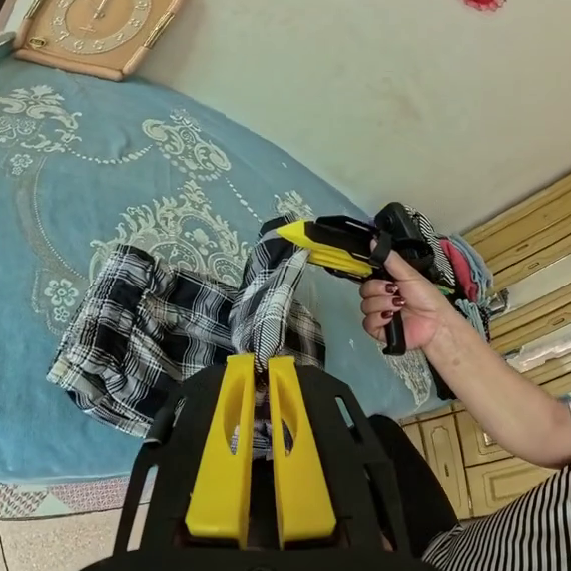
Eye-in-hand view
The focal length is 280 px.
1. Where along the depth axis is the point at <70, 213>, counting from the camera? A rough figure will do. Tell me briefly.
The depth is 38cm.
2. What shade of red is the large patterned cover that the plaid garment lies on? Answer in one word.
Blue
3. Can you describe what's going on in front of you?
A person in a striped top is using a black and yellow hand-held gripper to hold part of a plaid garment on a blue cover with a pale ornate pattern. Another black and yellow gripper is in the foreground, also at the garment. A clock lies at the upper left, and a pile of clothes and wooden cabinets are on the right.
4. For this image, determine the depth of the black plaid pants located at <178, 329>. A rough figure will do. Tell me briefly.
Somewhere near 37cm.
5. how far apart the black plaid pants located at <178, 329> and the point at <70, 213>
A rough figure will do. Tell me briefly.
Roughly 28cm in a straight line.
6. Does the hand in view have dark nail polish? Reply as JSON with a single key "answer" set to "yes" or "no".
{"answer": "yes"}
7. Check whether the distance from the camera to the point at <176, 149> exceeds 100cm. (yes/no)
no
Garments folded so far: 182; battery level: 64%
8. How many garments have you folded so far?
I have folded 182 garments so far.
